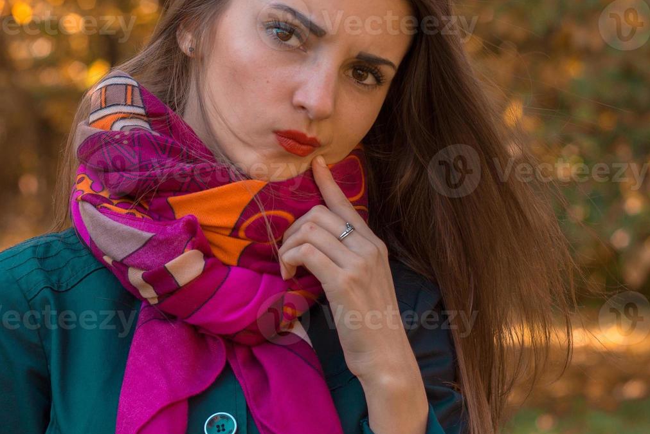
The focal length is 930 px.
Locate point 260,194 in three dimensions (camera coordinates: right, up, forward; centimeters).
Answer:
(-13, 4, 187)

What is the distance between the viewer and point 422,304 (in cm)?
209

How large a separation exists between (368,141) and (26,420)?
111 cm

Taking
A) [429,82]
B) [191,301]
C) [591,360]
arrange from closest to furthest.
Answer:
[191,301], [429,82], [591,360]

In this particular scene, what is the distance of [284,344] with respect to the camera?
1871 millimetres

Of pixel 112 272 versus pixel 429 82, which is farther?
pixel 429 82

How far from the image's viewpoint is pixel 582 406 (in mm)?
7350

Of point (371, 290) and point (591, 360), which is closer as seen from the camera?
point (371, 290)

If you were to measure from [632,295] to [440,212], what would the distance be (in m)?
8.95

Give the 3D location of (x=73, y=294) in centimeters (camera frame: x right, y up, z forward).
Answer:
(-48, -15, 178)

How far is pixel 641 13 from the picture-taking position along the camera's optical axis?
229 inches

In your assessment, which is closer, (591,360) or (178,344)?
(178,344)

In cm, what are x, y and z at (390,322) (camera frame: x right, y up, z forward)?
(13, -21, 183)

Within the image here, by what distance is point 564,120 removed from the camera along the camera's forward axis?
3.96m

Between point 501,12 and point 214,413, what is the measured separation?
4514mm

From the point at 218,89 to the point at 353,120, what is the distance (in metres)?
0.29

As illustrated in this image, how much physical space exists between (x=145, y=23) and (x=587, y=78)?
3092mm

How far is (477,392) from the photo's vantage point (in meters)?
2.07

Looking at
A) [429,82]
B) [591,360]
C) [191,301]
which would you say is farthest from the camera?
[591,360]

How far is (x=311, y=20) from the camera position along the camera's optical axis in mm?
1774

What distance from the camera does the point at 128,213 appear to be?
5.83 feet

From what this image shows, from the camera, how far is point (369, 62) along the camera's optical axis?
188 cm

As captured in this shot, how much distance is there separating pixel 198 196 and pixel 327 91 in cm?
32
